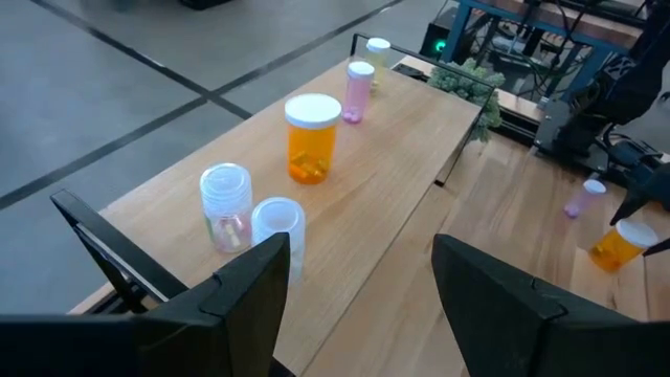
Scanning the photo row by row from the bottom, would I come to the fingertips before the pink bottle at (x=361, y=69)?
Yes.
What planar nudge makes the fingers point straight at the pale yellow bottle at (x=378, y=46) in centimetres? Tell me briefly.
3.7cm to the right and 8.0cm up, then it's aligned.
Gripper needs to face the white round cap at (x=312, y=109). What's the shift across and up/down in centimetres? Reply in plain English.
3.1cm to the left and 2.5cm up in the gripper's own frame.
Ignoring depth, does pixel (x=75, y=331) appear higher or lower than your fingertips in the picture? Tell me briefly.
Pixel (x=75, y=331) is lower in the picture.
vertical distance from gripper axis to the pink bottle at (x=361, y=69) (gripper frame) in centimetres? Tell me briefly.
It's 5.5cm up.
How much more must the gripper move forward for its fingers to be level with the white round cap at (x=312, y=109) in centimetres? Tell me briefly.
Close to 18.1cm.
